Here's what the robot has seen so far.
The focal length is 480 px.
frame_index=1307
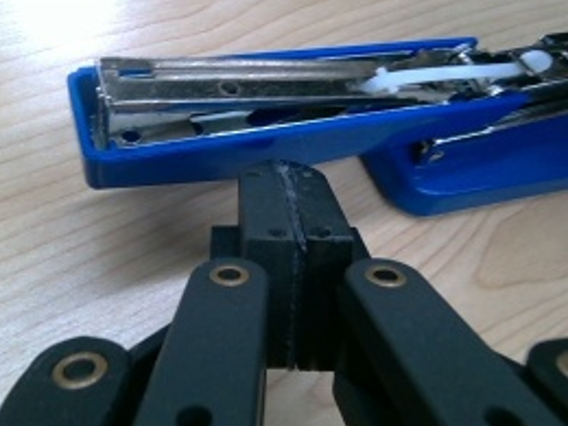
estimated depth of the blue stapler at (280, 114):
100 millimetres
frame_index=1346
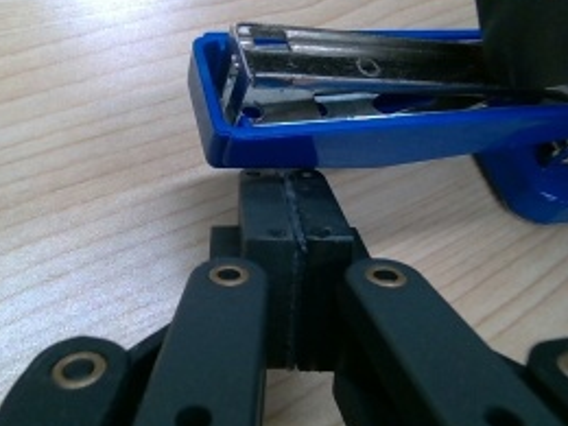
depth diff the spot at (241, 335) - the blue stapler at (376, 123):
-35 millimetres
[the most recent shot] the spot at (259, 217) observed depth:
69 millimetres
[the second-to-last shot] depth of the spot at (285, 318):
66 millimetres
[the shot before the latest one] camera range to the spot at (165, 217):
122 millimetres
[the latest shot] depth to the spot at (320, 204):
75 millimetres
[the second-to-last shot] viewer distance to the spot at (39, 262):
107 millimetres
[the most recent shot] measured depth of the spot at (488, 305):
119 millimetres
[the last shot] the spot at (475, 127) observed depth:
92 millimetres
